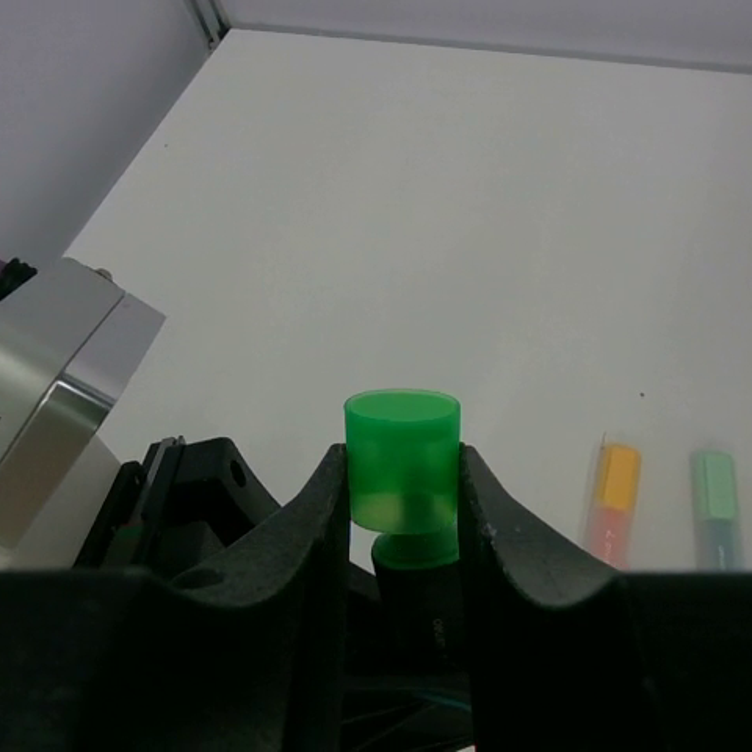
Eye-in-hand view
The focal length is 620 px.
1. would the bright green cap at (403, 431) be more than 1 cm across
yes
